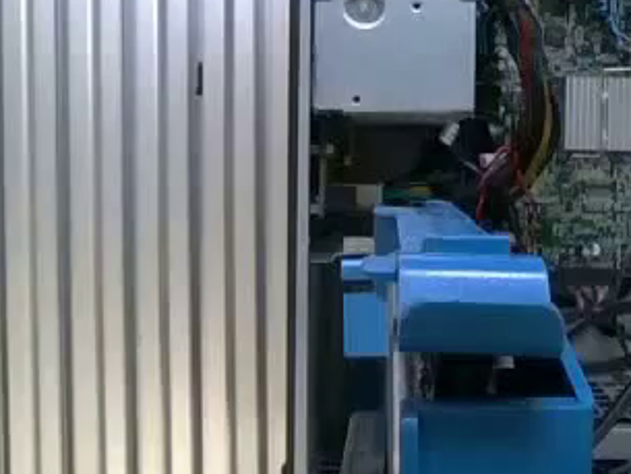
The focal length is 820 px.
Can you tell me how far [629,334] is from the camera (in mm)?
451

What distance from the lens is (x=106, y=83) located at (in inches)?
19.27

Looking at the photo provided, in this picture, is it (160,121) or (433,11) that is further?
(160,121)

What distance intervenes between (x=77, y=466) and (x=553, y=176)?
330mm

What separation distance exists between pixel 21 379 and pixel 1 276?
0.208 feet

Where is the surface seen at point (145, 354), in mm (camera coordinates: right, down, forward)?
(-101, 70, 502)

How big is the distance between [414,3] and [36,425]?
350mm

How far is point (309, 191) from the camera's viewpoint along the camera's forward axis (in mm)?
336

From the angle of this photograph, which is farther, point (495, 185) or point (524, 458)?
point (495, 185)

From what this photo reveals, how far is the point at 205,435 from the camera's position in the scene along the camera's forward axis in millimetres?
503

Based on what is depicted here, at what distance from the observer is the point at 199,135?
0.491 metres

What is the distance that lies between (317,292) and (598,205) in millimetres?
195

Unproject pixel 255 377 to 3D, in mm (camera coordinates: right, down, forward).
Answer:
(-35, 84, 500)

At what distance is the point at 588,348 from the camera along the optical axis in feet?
1.528

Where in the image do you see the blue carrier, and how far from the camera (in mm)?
(491, 458), 96 mm

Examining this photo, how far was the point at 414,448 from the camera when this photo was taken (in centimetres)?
9.6

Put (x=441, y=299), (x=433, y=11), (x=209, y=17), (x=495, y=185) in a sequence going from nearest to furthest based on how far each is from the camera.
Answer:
(x=441, y=299) → (x=433, y=11) → (x=495, y=185) → (x=209, y=17)

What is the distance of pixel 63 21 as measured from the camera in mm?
487
